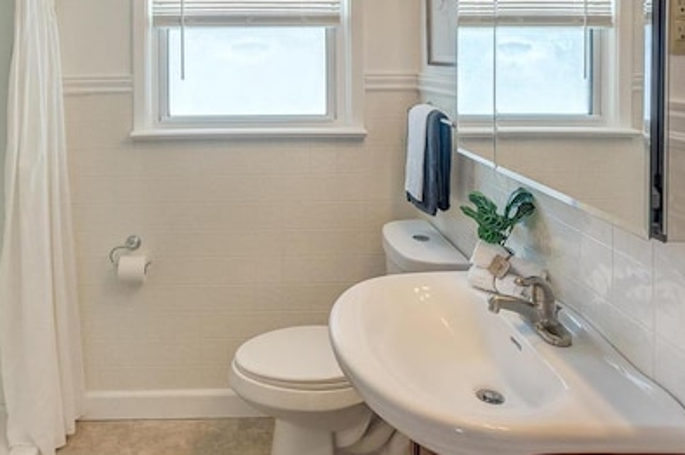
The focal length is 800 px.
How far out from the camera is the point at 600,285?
152cm

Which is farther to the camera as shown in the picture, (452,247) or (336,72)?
(336,72)

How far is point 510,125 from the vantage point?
1845mm

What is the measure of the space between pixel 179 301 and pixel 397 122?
3.51 ft

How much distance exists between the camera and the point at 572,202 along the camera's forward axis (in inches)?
57.8

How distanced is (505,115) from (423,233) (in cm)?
96

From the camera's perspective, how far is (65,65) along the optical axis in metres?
2.86

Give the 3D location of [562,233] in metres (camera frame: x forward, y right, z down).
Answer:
(1.70, 0.45, 0.01)

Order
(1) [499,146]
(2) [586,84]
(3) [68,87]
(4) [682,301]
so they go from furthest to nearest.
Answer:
1. (3) [68,87]
2. (1) [499,146]
3. (2) [586,84]
4. (4) [682,301]

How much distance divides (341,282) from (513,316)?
146 cm

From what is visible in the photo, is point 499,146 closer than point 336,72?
Yes

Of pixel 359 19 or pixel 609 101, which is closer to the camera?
pixel 609 101

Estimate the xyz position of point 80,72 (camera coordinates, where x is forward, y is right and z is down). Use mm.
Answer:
(2873, -964, -575)

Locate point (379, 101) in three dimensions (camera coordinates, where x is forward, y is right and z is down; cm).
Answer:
(303, 14, -47)

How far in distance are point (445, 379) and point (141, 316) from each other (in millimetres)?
1719

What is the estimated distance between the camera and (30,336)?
8.58 feet

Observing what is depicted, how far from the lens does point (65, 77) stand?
2.86 meters

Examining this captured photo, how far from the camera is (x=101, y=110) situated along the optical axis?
290 centimetres

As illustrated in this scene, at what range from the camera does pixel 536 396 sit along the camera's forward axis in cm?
144

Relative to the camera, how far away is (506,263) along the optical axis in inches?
71.5

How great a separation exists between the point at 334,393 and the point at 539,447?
124 centimetres

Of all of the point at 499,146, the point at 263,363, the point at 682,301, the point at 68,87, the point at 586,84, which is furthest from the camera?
the point at 68,87

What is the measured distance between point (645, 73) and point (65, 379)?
2.29 metres
